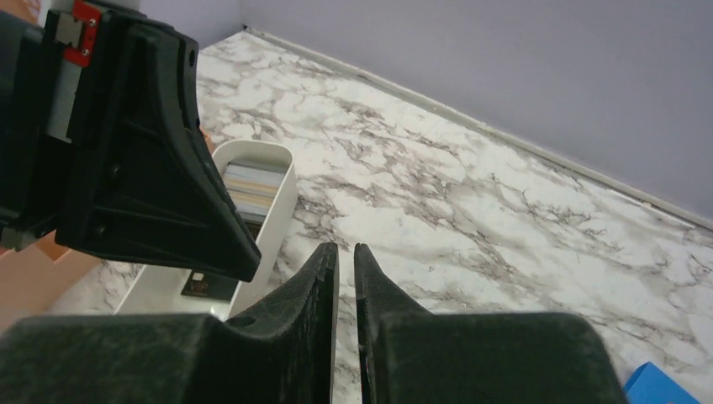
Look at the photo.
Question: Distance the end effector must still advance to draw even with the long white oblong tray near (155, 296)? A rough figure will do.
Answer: ~3 inches

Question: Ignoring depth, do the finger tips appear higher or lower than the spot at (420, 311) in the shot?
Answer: higher

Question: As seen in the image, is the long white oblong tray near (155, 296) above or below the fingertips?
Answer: below

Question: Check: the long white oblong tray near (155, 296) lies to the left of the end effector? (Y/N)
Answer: Y

